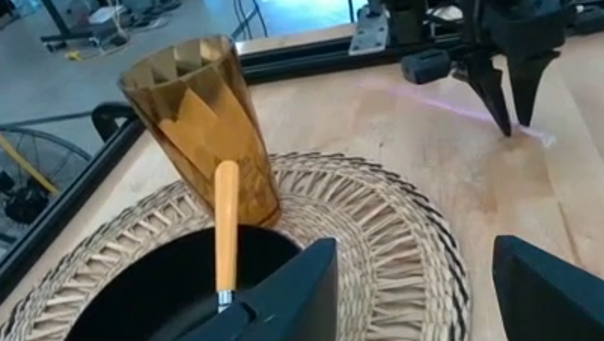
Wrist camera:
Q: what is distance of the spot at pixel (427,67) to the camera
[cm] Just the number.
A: 40.9
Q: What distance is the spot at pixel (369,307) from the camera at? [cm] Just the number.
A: 33.7
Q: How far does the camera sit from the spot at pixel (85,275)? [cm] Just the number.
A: 46.5
